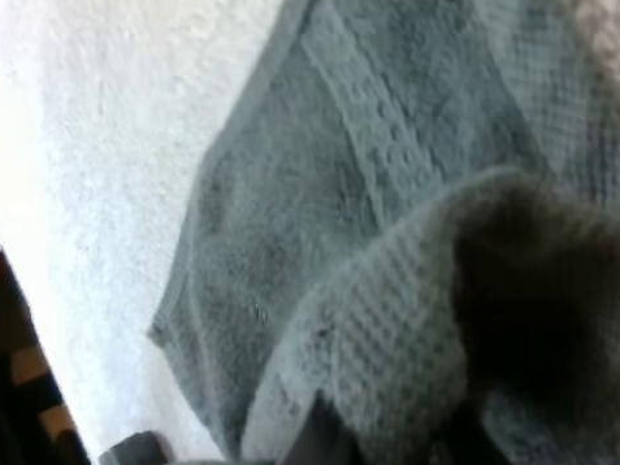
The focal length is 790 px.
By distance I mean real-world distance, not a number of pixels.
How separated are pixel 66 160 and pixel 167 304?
0.120 m

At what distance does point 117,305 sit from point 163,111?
0.179 meters

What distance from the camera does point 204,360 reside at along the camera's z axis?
1.109ft

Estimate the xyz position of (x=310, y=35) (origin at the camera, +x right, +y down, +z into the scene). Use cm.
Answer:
(0.0, -5.3, 21.6)

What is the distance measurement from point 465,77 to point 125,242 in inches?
10.29

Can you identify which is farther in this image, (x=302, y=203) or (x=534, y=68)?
(x=302, y=203)

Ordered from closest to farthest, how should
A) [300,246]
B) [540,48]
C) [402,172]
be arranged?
[540,48] → [402,172] → [300,246]

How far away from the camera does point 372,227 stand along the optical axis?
214 millimetres

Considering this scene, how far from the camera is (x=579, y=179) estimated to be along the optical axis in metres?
0.151

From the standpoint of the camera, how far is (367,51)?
19.7 cm

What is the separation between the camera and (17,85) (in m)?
0.481

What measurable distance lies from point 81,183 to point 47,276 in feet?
0.607

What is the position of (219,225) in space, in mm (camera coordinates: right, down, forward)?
(-34, -3, 296)

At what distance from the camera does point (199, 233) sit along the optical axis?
31.1 centimetres

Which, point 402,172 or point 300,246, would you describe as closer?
point 402,172

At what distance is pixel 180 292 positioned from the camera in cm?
35.5

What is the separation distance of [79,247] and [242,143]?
0.808 ft

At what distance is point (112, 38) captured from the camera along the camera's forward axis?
322mm

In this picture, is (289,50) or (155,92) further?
(155,92)

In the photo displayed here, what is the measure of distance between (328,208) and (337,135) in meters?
0.023

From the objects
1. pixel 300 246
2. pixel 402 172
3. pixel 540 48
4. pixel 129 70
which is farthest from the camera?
pixel 129 70

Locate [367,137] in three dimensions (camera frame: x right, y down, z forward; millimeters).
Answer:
(15, -25, 206)

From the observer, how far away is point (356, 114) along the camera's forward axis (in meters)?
0.208
